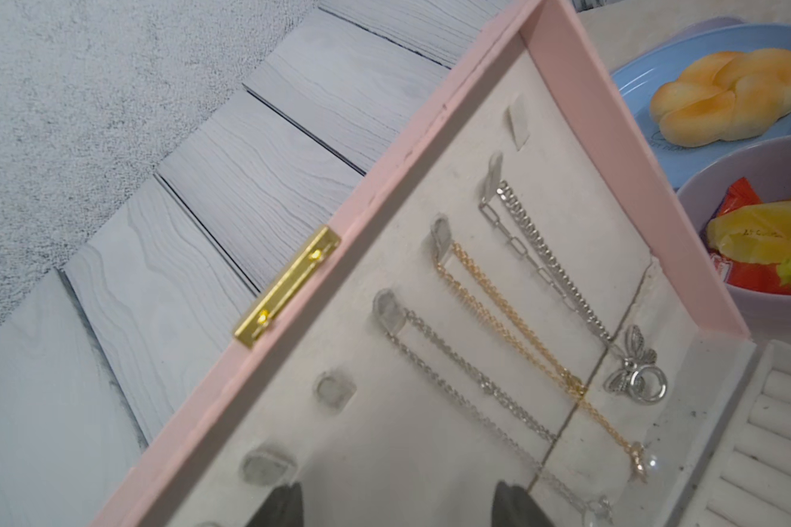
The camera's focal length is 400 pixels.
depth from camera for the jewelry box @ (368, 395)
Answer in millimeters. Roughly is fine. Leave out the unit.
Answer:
107
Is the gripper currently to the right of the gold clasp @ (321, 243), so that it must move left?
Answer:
yep
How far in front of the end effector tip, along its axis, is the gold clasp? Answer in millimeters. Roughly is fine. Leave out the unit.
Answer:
22
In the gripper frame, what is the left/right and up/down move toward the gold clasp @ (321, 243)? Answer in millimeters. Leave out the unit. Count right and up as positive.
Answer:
[-14, 51]
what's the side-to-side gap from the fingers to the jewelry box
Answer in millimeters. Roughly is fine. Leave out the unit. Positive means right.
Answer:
-4
